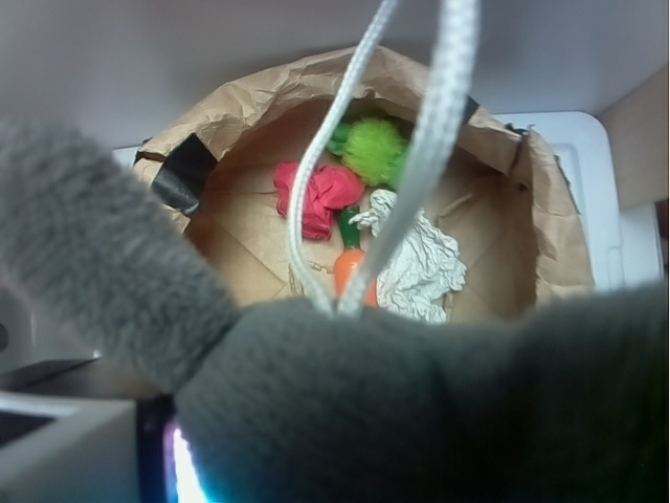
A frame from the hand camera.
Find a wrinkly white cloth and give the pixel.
x=418, y=262
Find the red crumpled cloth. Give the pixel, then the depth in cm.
x=319, y=198, 23 cm
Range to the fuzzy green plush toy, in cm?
24 cm
